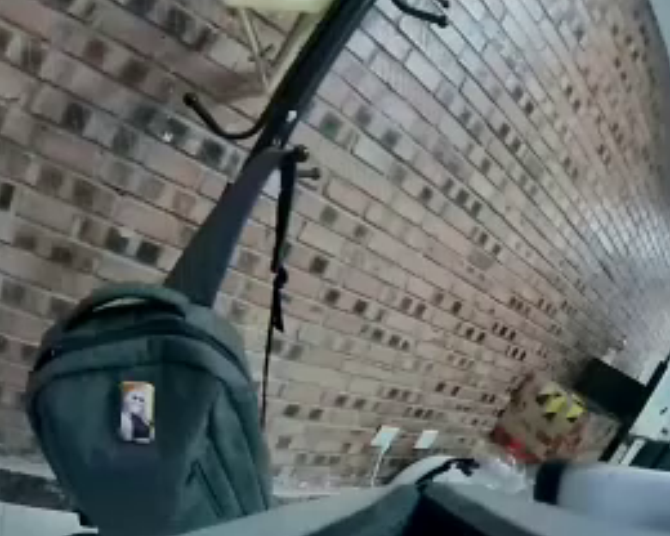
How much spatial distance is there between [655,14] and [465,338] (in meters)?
1.686

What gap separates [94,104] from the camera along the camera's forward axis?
26.53 inches

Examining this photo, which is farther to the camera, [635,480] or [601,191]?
[601,191]

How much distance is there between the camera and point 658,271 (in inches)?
78.99

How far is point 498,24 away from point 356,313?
91.4cm

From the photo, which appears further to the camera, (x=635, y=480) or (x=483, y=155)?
(x=483, y=155)

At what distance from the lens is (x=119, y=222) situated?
0.762 metres

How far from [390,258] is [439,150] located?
0.325 metres

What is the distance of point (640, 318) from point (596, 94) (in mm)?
1758

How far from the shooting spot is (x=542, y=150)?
1176 mm

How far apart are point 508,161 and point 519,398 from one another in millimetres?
1119

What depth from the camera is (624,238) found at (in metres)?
1.632

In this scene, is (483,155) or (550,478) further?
(483,155)

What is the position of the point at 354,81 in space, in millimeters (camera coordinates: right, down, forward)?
(32, -426, 858)

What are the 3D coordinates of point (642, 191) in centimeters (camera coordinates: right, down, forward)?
(152.9, -42.8, 157.5)

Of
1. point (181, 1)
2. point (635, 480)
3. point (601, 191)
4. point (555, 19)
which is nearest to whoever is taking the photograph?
point (635, 480)

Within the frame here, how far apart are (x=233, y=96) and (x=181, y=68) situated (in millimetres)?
113

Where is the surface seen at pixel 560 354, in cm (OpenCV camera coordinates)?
(112.7, 43.1, 170.8)

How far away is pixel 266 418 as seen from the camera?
1067mm

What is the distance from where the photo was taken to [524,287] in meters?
1.374

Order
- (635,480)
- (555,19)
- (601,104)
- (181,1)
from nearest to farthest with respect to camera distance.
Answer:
1. (635,480)
2. (181,1)
3. (555,19)
4. (601,104)

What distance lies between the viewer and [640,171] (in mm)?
1503

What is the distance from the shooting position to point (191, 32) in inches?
27.50
